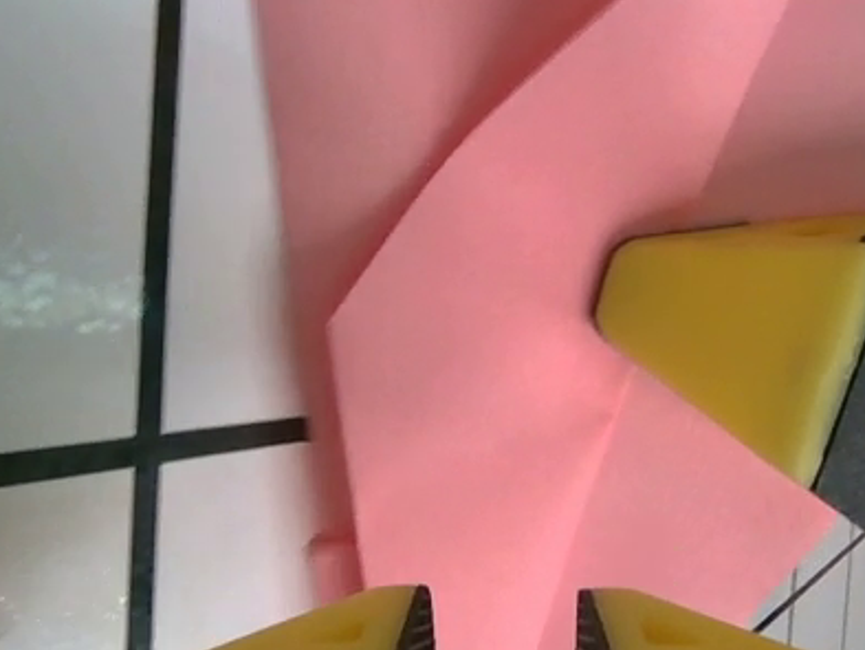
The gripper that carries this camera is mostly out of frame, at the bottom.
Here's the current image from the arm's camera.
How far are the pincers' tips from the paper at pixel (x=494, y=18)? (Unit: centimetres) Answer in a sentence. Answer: Measured from the fingertips, the paper is 8.7 centimetres away.
